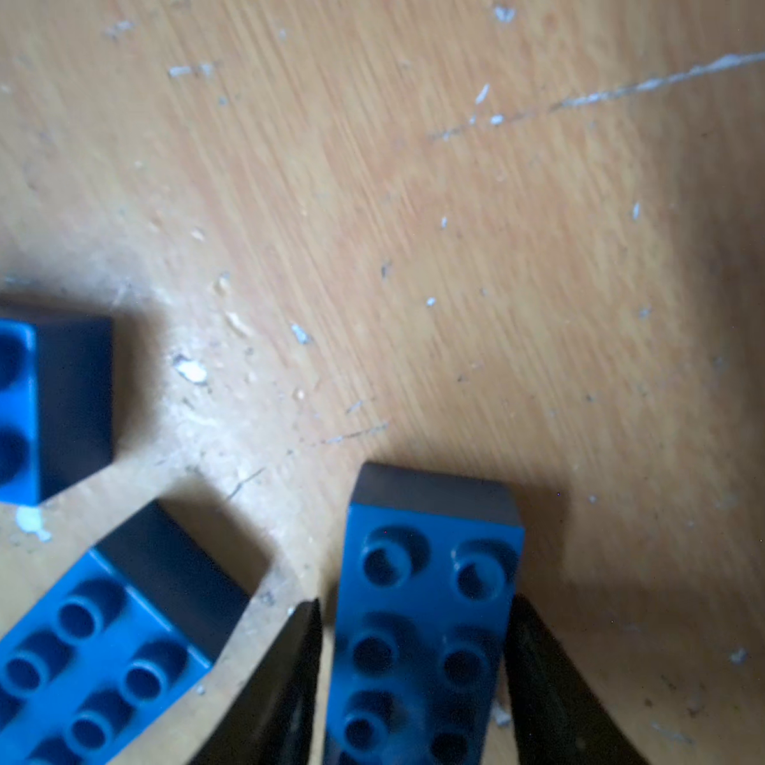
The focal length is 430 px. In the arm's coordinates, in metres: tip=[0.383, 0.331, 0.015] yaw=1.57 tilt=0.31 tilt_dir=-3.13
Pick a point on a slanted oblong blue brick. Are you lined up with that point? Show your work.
Slanted oblong blue brick: pixel (115, 644)
Spot straight below the gripper: (403, 624)
Offset right in the picture: about -0.055 m
Offset up in the picture: about 0.006 m (as if seen from straight overhead; perspective puts the point's pixel below the landing spot)
Picture right, in the arm's axes = (cos(yaw), sin(yaw)) = (cos(1.57), sin(1.57)) = (0.001, 1.000)
Picture up, in the arm's axes = (-sin(yaw), cos(yaw)) = (-1.000, 0.001)
Move = offset right * picture right + offset up * picture up = -0.055 * (0.001, 1.000) + 0.006 * (-1.000, 0.001) = (-0.006, -0.055) m
Target = tip + move = (0.383, 0.331) + (-0.006, -0.055) = (0.377, 0.276) m
Length of the move = sqrt((-0.006)^2 + (-0.055)^2) = 0.055 m
Lined up (within 0.02 m)? 0.055 >= 0.02, so no
